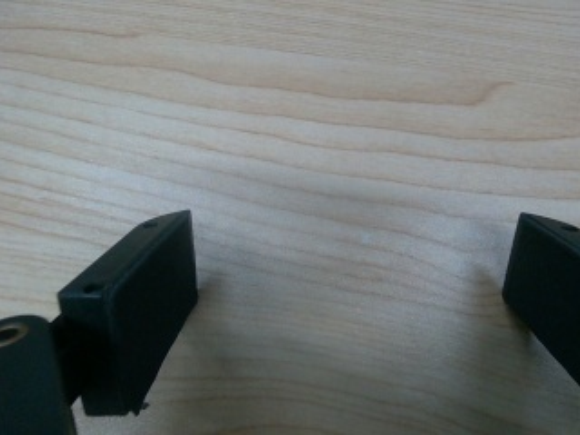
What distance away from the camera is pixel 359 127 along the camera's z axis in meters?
0.13

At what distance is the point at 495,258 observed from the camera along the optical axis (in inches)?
4.50

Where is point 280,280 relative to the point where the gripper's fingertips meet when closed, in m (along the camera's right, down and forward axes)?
(-0.018, 0.012, 0.006)

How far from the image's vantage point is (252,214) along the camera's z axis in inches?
4.95

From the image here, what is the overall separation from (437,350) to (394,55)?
104 millimetres

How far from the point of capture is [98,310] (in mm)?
63

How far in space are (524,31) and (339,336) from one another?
0.435 feet

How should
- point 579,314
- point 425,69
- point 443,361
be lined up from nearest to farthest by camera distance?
point 579,314 → point 443,361 → point 425,69

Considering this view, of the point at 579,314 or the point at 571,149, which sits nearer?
the point at 579,314

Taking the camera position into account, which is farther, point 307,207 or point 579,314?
point 307,207

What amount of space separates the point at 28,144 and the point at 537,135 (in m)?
0.17

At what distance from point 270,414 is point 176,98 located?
0.11 m

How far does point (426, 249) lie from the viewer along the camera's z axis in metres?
0.12

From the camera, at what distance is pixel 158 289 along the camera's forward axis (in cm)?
7.8

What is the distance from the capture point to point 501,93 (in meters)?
0.13

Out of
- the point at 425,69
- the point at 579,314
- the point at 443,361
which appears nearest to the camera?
the point at 579,314

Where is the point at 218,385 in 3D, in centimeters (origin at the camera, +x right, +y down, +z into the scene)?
(-2.0, 4.7, 11.0)

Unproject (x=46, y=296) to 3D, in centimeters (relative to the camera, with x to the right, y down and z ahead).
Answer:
(-7.4, 2.4, 12.3)

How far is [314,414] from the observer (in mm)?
106

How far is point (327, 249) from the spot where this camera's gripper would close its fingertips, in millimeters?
9

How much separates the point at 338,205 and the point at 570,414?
0.09 metres

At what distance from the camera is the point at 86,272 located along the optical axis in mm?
69

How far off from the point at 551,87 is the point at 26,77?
0.631 ft

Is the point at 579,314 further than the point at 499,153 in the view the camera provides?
No

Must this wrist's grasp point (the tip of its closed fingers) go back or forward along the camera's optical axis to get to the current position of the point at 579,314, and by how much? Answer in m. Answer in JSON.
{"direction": "back", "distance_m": 0.042}

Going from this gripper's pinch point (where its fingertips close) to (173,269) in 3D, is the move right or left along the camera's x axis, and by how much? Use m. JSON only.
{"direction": "left", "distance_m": 0.039}

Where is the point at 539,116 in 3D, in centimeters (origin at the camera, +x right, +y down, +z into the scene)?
(8.5, -3.4, 12.9)
